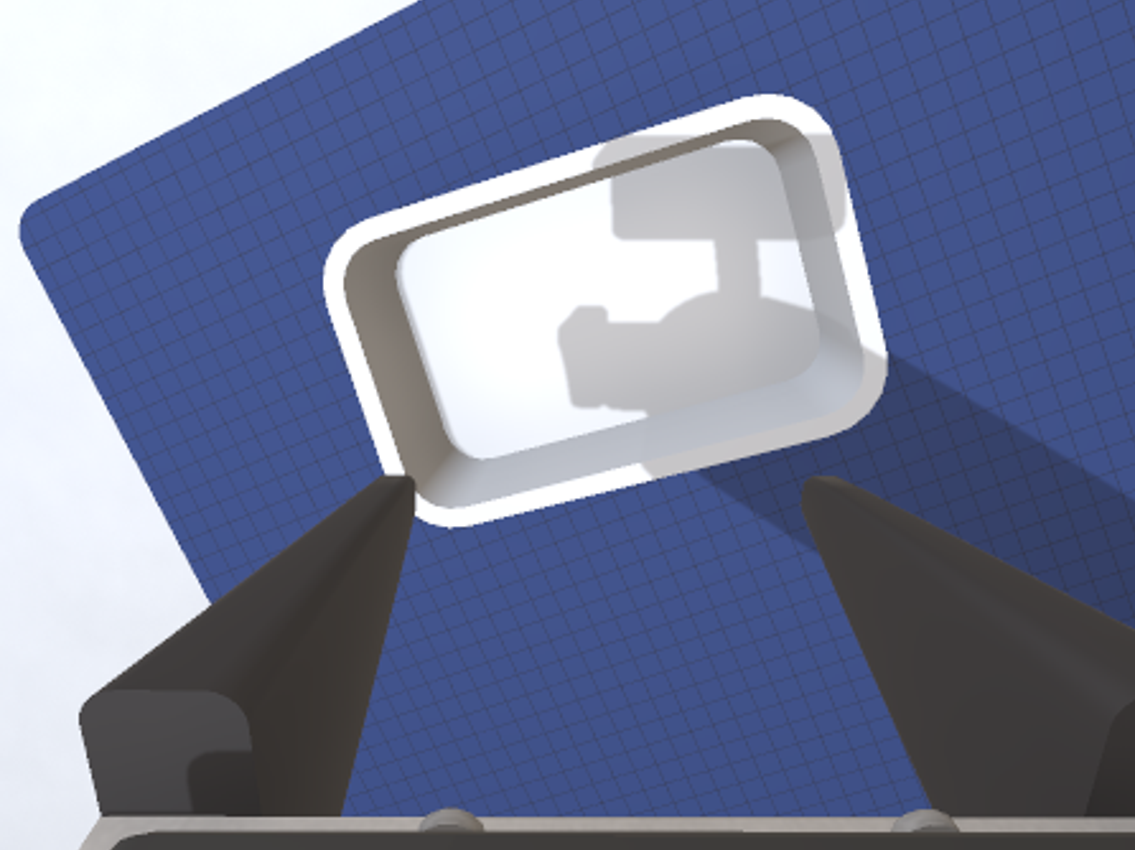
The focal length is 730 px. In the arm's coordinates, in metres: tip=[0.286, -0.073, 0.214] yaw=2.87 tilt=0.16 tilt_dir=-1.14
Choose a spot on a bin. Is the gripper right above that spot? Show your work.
Bin: pixel (612, 314)
Spot straight below the gripper: (622, 339)
Gap right in the image ≈ -0.005 m
Gap up in the image ≈ 0.010 m
Image right, in the arm's axes = (cos(yaw), sin(yaw)) = (cos(2.87), sin(2.87)) = (-0.963, 0.268)
Image up, in the arm's axes = (-sin(yaw), cos(yaw)) = (-0.268, -0.963)
Move = gap right * image right + gap up * image up = -0.005 * (-0.963, 0.268) + 0.010 * (-0.268, -0.963) = (0.002, -0.011) m
Target = tip + move = (0.286, -0.073) + (0.002, -0.011) = (0.288, -0.084) m
Distance to move = sqrt(0.002^2 + (-0.011)^2) = 0.011 m
Lined up (within 0.02 m)? 0.011 < 0.02, so yes
